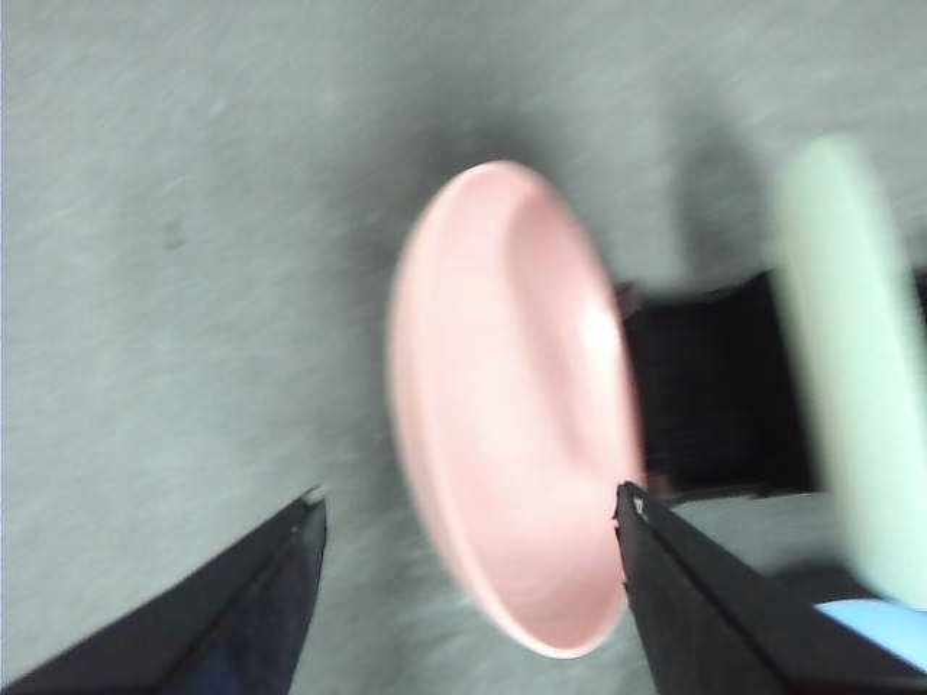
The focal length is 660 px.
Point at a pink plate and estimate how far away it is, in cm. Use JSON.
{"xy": [506, 397], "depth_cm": 29.9}
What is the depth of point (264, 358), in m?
0.36
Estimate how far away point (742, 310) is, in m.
0.36
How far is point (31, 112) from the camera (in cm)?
38.1
